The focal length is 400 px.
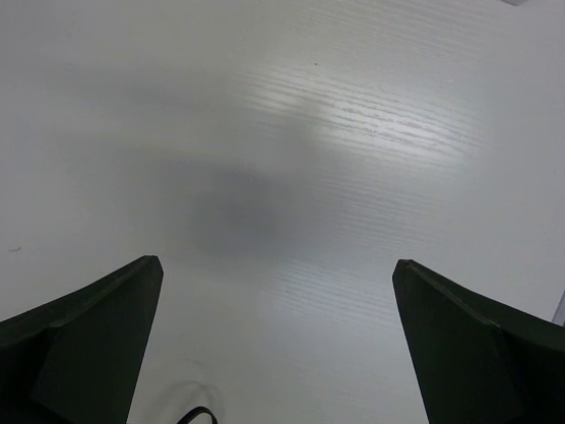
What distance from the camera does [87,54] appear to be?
29.2 cm

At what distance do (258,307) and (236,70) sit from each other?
0.187 m

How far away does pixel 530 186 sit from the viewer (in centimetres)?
29.9

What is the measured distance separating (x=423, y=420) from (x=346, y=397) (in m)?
0.072

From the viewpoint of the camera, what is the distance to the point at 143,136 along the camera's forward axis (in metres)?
0.304

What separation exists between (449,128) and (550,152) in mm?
77

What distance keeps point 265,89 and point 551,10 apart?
204mm

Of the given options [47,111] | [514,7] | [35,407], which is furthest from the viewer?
[47,111]

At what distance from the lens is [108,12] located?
285mm

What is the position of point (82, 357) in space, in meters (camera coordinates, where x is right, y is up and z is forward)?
(-0.046, -0.033, 0.091)

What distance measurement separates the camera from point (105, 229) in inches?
12.68

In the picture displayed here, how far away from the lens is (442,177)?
0.300m

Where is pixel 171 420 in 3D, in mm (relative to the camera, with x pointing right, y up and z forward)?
(-101, -189, 360)

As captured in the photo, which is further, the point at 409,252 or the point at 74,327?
the point at 409,252

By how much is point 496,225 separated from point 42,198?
1.178 feet

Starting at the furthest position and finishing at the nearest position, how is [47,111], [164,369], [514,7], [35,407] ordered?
[164,369]
[47,111]
[514,7]
[35,407]

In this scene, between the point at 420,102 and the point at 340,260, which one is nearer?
the point at 420,102

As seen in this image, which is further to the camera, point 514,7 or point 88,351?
point 514,7

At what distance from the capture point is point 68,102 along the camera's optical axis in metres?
0.301

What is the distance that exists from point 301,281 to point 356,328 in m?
0.062

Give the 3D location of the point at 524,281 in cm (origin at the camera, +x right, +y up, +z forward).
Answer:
(19.3, -5.5, 31.5)

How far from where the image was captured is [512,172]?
297 mm

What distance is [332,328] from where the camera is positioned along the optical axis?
1.090ft
